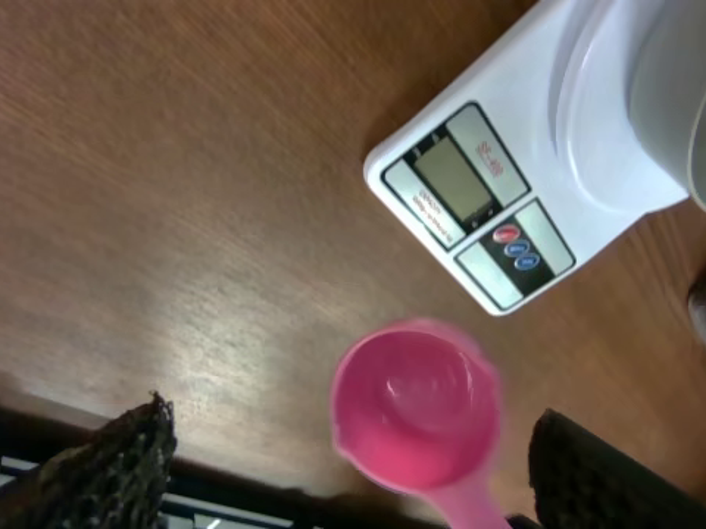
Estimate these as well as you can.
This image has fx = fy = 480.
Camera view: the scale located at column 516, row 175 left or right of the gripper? Right.
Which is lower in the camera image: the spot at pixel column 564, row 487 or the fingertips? The spot at pixel column 564, row 487.
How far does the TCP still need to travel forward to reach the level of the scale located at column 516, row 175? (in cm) 17.1 cm.
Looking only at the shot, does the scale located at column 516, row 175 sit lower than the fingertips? No.
